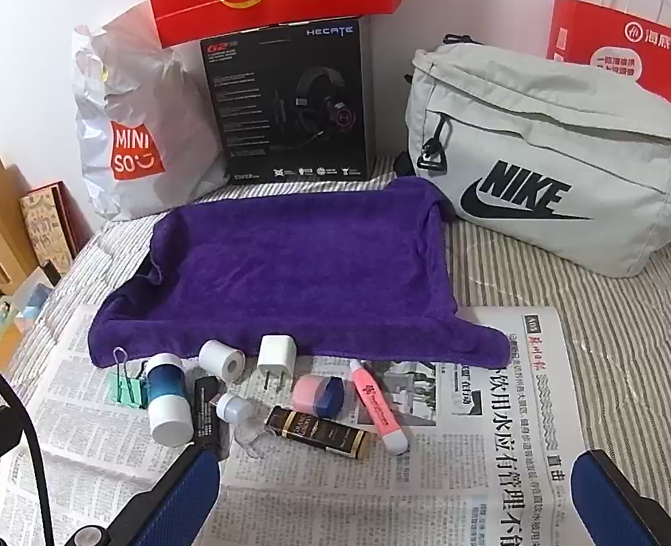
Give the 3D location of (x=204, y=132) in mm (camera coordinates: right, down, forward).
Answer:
(-190, -203, 552)

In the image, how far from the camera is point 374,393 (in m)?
0.304

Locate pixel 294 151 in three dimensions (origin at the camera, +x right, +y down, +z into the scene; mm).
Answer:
(-61, -169, 562)

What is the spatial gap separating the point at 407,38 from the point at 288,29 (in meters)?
0.168

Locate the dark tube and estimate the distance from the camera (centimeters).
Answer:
(321, 433), 28.6 centimeters

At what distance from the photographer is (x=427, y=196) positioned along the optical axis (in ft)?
1.468

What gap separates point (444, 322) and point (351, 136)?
0.320 meters

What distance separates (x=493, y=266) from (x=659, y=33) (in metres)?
0.377

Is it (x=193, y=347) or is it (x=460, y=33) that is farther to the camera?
(x=460, y=33)

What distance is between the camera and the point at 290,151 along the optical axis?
22.19 inches

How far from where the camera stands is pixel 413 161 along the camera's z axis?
0.484 metres

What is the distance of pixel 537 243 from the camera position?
16.33 inches

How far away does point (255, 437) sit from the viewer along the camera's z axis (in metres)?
0.300

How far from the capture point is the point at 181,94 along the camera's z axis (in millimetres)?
502

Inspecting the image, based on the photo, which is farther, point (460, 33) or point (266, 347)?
point (460, 33)

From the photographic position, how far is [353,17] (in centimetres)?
42.4

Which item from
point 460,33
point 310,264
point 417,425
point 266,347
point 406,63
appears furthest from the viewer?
point 406,63

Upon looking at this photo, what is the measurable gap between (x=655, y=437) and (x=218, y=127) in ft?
2.050
